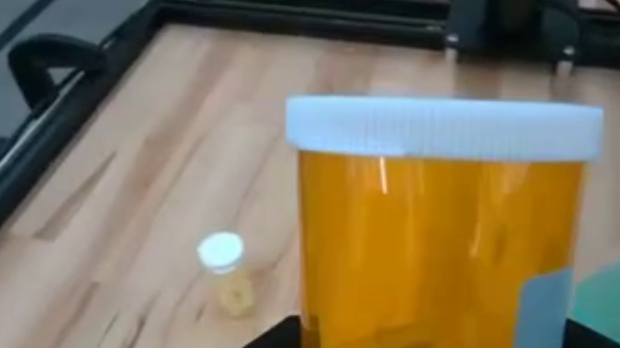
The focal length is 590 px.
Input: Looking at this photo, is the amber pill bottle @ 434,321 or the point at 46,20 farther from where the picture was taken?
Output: The point at 46,20.
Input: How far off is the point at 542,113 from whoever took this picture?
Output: Around 7.0 cm.
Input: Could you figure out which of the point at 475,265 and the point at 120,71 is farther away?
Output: The point at 120,71.
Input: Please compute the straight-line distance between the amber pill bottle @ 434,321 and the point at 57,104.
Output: Around 54.2 cm.
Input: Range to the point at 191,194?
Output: Around 48.2 cm.
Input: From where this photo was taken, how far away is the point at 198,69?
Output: Around 60.8 cm.
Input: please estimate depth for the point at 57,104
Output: Around 55.3 cm.
